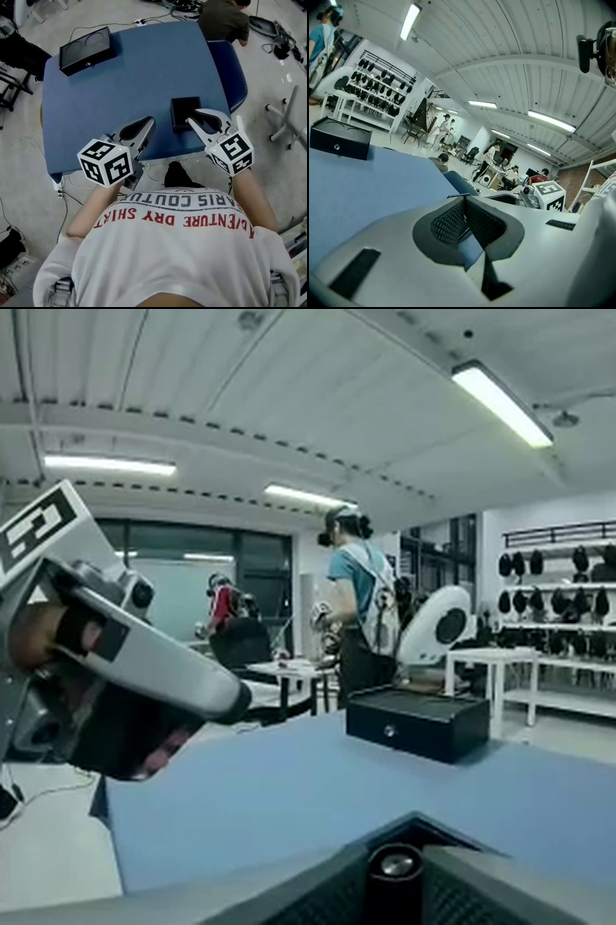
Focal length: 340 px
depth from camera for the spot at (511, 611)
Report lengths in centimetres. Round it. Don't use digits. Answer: three hundred twenty-nine centimetres
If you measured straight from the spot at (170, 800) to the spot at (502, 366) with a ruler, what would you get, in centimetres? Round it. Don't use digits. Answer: two hundred ninety centimetres
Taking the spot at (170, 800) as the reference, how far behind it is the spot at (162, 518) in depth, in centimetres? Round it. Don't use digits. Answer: four hundred thirty-three centimetres
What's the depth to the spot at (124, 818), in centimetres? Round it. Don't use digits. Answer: thirty-seven centimetres
